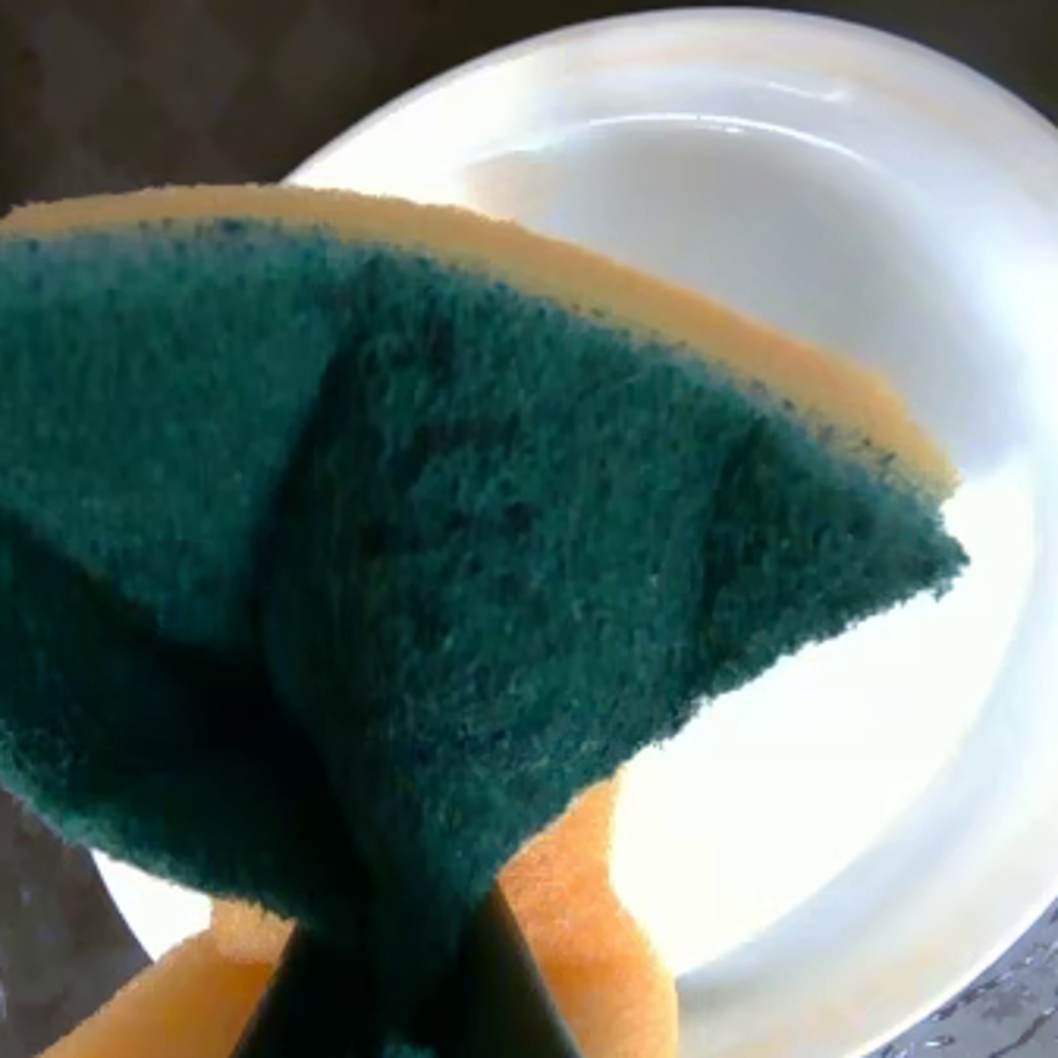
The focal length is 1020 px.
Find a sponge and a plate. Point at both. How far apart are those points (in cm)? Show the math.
Sponge: pixel (375, 500), depth: about 7.3 cm
Plate: pixel (780, 158), depth: about 15.5 cm
Gap across the image: about 8.1 cm
Depth gap = 15.5 - 7.3 = 8.2 cm
Total distance = sqrt(gap across the image^2 + depth gap^2) = sqrt(8.1^2 + 8.2^2) = 11.5 cm
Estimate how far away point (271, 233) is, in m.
0.069
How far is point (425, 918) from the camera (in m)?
0.082
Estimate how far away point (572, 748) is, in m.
0.076
